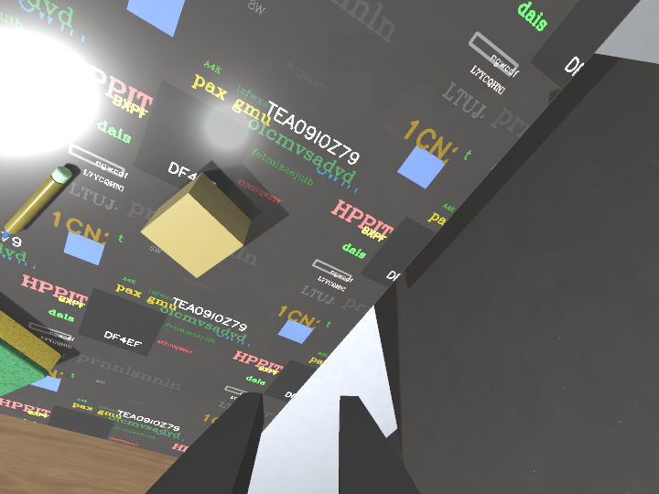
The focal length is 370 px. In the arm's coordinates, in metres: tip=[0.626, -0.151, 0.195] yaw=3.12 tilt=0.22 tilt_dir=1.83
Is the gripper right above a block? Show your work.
Block: at (198, 226)
Going straight down, the gripper lands at: (309, 178)
Error right in the image: about -0.077 m
Error up in the image: about -0.021 m
Image right, in the arm's axes = (cos(yaw), sin(yaw)) = (cos(3.12), sin(3.12)) = (-1.000, 0.022)
Image up, in the arm's axes = (-sin(yaw), cos(yaw)) = (-0.022, -1.000)
Move = error right * image right + error up * image up = -0.077 * (-1.000, 0.022) + (-0.021) * (-0.022, -1.000) = (0.077, 0.019) m
Target = tip + move = (0.626, -0.151) + (0.077, 0.019) = (0.703, -0.132) m
Distance to move = sqrt(0.077^2 + 0.019^2) = 0.079 m
Lined up (within 0.02 m)? 0.079 >= 0.02, so no
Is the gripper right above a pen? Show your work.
Pen: at (37, 201)
Going straight down, the gripper lands at: (309, 178)
Error right in the image: about -0.201 m
Error up in the image: about -0.015 m
Image right, in the arm's axes = (cos(yaw), sin(yaw)) = (cos(3.12), sin(3.12)) = (-1.000, 0.022)
Image up, in the arm's axes = (-sin(yaw), cos(yaw)) = (-0.022, -1.000)
Move = error right * image right + error up * image up = -0.201 * (-1.000, 0.022) + (-0.015) * (-0.022, -1.000) = (0.201, 0.011) m
Target = tip + move = (0.626, -0.151) + (0.201, 0.011) = (0.827, -0.140) m
Distance to move = sqrt(0.201^2 + 0.011^2) = 0.201 m
Lined up (within 0.02 m)? 0.201 >= 0.02, so no
